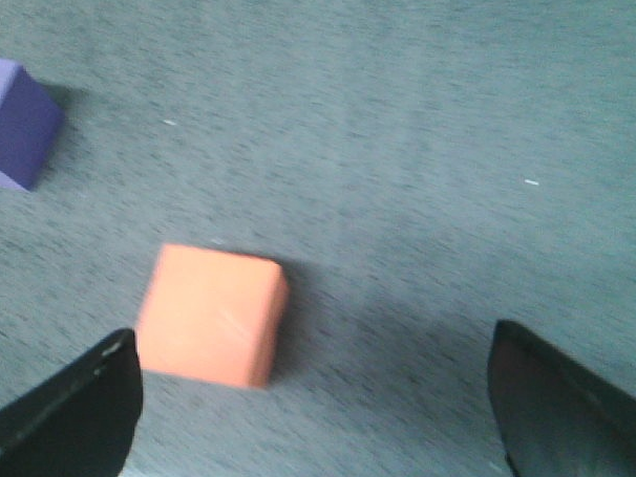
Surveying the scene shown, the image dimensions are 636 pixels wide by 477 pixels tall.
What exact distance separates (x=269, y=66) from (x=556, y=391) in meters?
0.327

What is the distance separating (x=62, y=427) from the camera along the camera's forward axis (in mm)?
82

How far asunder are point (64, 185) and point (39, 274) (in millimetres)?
60

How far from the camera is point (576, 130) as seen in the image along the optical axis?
35.1 cm

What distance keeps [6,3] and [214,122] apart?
0.194m

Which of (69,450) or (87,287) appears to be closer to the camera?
(69,450)

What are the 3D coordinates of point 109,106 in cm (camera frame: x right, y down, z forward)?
(-14.5, -9.2, 35.9)

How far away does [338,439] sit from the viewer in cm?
29.1

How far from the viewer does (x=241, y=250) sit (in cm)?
32.6

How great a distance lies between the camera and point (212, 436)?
292 mm

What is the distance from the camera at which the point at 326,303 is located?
1.034 ft

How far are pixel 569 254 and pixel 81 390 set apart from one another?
0.307 meters

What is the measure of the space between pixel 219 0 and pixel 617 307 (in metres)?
0.344

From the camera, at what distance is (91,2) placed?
1.271 ft

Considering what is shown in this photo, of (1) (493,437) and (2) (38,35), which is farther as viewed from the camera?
(2) (38,35)

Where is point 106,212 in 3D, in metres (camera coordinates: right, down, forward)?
(-0.137, -0.017, 0.334)

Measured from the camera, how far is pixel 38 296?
0.318m

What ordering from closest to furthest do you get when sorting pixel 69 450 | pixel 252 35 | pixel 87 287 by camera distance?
pixel 69 450 → pixel 87 287 → pixel 252 35

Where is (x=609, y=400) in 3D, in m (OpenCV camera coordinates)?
(0.045, 0.025, 0.082)

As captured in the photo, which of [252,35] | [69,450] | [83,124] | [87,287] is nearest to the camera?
[69,450]

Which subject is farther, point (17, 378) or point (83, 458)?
point (17, 378)

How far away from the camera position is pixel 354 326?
311 mm

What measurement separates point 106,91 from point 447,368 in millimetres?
292
